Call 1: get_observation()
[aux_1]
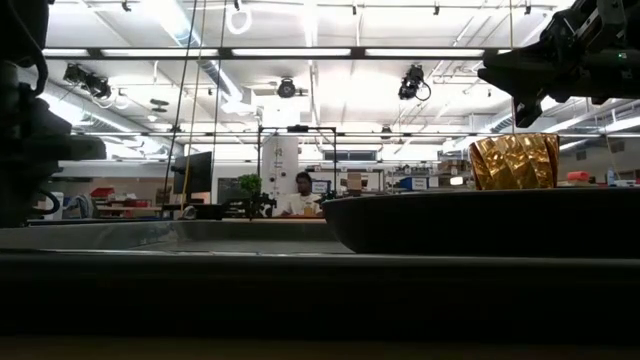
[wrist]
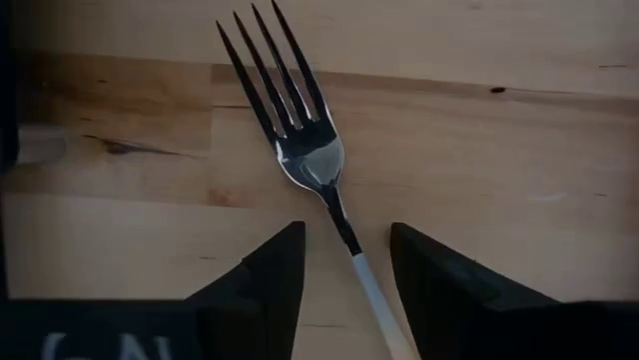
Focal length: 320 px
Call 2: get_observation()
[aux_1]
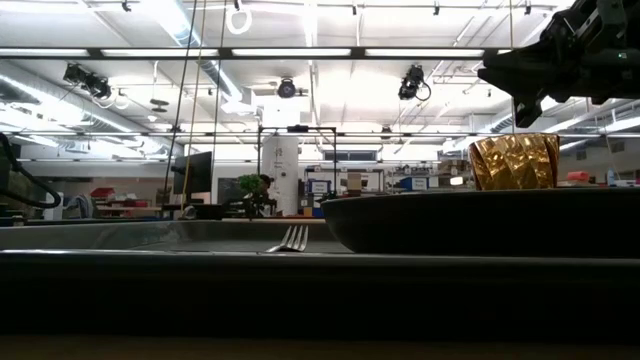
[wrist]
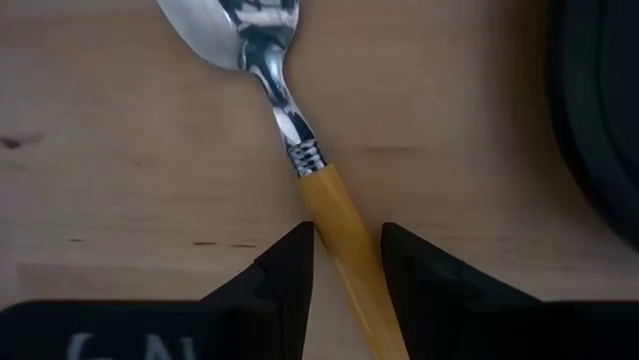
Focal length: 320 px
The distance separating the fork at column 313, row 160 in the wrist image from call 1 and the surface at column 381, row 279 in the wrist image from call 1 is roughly 51 mm.
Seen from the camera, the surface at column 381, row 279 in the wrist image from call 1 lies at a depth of 118 mm.
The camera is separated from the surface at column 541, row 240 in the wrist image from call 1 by 117 mm.
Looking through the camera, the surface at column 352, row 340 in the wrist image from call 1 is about 125 mm away.
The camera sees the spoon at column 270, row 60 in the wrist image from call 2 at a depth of 106 mm.
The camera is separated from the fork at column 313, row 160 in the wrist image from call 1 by 106 mm.
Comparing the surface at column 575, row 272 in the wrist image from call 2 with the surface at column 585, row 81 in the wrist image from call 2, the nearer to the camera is the surface at column 585, row 81 in the wrist image from call 2.
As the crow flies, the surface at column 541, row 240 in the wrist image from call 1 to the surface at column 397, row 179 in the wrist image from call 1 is 59 mm.
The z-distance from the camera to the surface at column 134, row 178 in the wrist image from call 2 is 130 mm.
